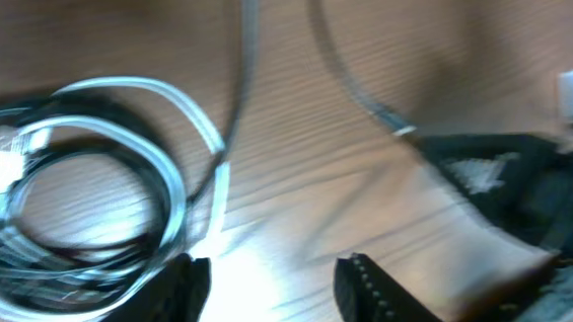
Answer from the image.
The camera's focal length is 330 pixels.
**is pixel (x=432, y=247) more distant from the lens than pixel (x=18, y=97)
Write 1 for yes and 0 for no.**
1

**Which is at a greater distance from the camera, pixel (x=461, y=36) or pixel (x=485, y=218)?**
pixel (x=461, y=36)

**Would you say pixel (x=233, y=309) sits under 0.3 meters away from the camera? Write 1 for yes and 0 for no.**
1

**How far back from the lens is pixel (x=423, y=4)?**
0.279 meters

